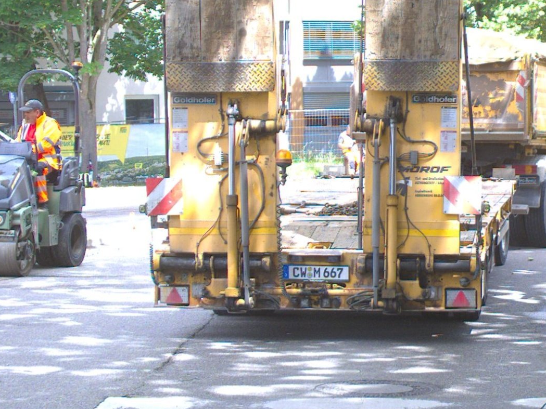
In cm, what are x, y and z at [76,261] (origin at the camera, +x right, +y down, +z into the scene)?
(-234, 67, 2134)

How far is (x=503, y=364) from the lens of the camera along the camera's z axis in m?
12.6

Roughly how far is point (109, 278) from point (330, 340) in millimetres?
6278

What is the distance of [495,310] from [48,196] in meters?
6.99

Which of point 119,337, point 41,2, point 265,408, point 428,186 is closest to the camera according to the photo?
point 265,408

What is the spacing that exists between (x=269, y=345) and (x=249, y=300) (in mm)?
528

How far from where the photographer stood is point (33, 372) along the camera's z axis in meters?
12.2

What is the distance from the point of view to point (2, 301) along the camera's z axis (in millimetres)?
17156

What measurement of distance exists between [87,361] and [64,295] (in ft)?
16.5

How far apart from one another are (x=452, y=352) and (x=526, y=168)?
1123 cm

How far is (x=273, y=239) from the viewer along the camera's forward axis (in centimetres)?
1331

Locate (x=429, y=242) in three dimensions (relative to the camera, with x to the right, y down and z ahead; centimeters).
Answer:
(115, 28, 1306)

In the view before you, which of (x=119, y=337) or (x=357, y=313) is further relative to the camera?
(x=119, y=337)

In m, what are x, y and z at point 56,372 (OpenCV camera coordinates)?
(-1.46, 1.13, 12.11)

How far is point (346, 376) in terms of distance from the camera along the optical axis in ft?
39.2

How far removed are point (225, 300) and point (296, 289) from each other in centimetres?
54

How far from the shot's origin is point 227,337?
14187 millimetres

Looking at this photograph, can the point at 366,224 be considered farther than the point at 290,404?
Yes

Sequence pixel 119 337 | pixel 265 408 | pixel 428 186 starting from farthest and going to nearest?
pixel 119 337
pixel 428 186
pixel 265 408

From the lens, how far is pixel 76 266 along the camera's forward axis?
2137 centimetres

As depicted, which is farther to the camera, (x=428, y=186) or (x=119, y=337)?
(x=119, y=337)

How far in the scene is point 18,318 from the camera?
15.7m

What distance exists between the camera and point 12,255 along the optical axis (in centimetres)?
1965
